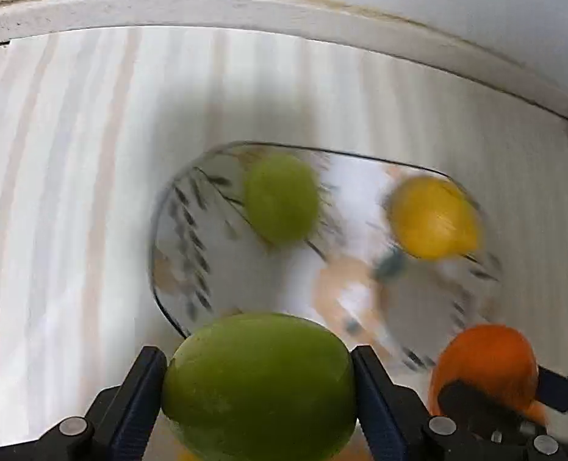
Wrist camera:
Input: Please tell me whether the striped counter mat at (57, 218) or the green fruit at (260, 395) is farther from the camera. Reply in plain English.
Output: The striped counter mat sits farther back.
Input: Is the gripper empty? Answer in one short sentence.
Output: No, the gripper is holding something.
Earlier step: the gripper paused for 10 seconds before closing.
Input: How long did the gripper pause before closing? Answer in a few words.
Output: 10 seconds
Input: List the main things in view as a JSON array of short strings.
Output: ["green fruit held in the gripper", "green fruit on the plate", "yellow fruit", "orange fruit", "plate with a leaf pattern", "striped surface", "black gripper"]
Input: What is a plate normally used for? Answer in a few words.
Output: Holding or serving food
